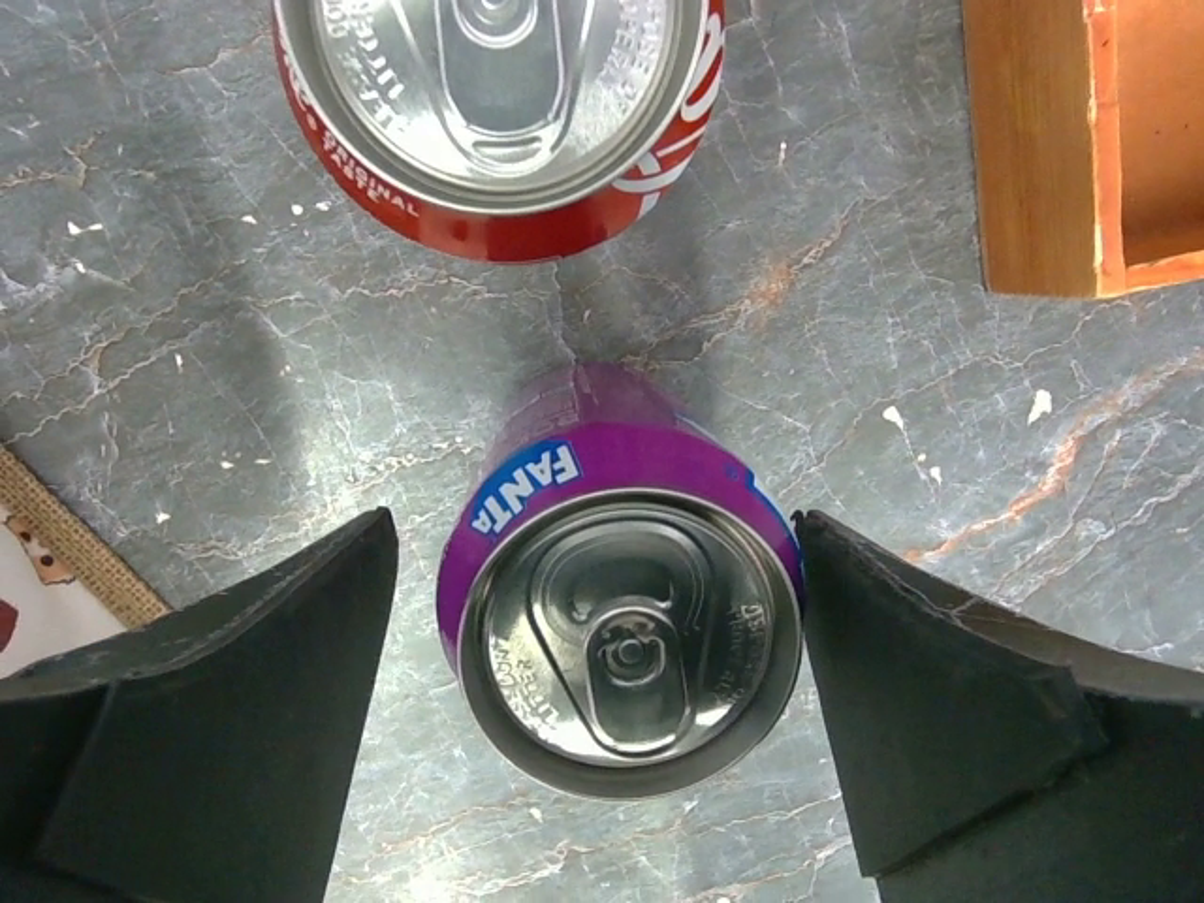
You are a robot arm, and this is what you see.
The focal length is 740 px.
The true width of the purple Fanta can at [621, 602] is 6.0 centimetres.
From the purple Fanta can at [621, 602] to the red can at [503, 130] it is 6.9 centimetres.
